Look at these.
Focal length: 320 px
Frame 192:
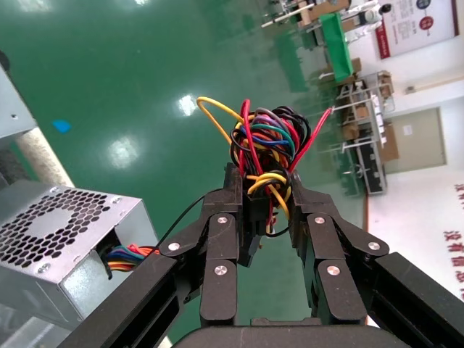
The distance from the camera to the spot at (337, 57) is 19 feet.
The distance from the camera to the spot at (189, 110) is 8 feet.
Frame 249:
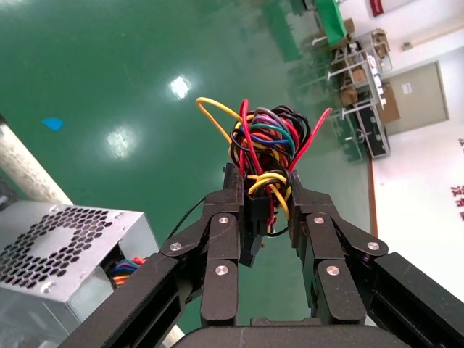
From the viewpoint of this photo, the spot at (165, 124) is 7 feet away.
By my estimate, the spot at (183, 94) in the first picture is 7 feet from the camera.
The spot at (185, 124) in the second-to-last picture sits 7 feet from the camera.
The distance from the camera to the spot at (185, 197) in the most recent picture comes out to 7 feet.
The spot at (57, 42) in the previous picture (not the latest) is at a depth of 5 feet.
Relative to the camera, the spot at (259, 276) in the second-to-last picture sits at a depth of 9 feet.
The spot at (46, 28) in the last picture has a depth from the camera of 5 feet.
